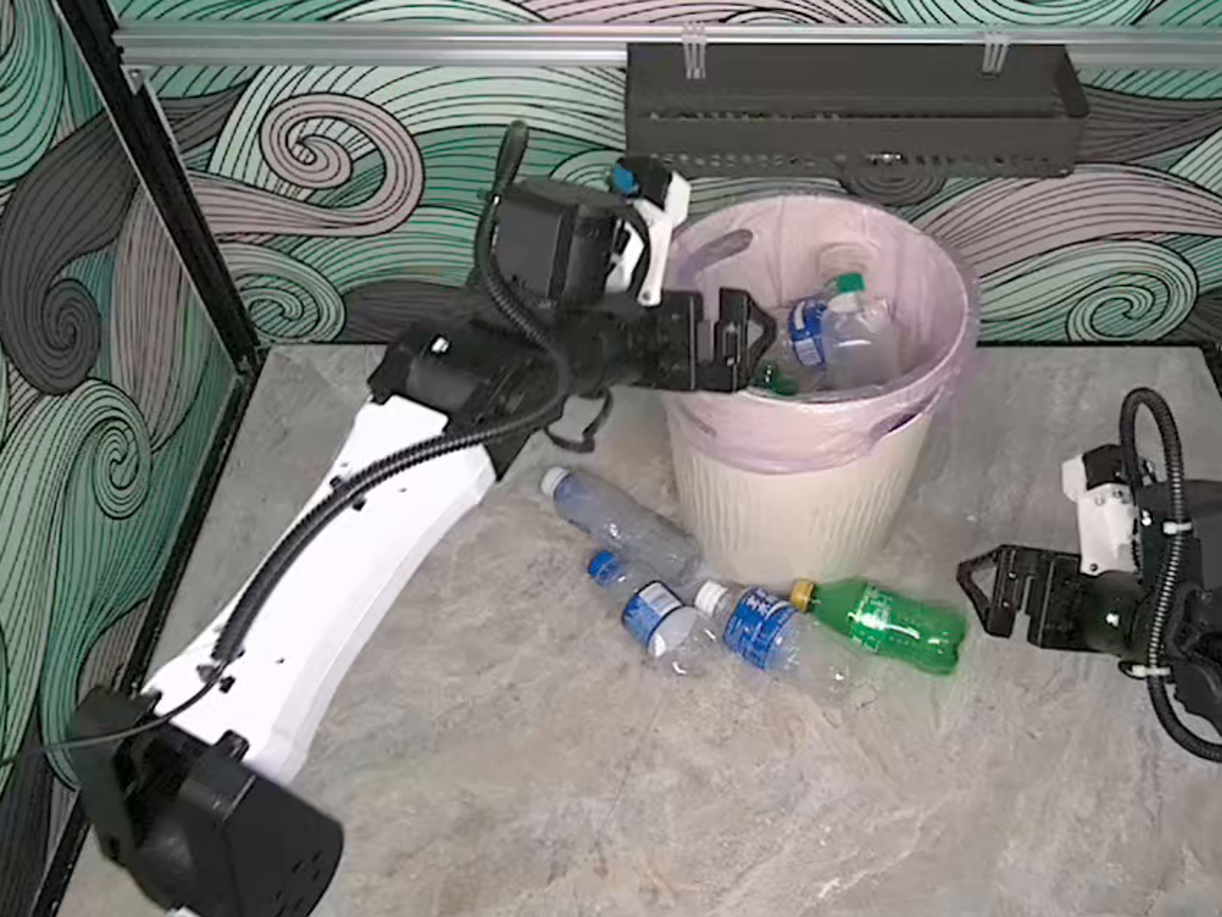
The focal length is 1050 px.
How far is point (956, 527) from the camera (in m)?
1.078
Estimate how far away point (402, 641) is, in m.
0.993
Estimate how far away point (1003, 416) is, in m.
1.169
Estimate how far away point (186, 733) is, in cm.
43.5
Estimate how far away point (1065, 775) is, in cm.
90.6
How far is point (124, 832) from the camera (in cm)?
45.8
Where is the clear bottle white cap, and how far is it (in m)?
(613, 520), 1.025 m
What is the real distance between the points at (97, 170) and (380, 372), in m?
0.643
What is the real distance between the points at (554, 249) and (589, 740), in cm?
52.5
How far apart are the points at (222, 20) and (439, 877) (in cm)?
78.5
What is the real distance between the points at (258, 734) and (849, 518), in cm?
58.2
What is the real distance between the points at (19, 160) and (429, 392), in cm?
59.4
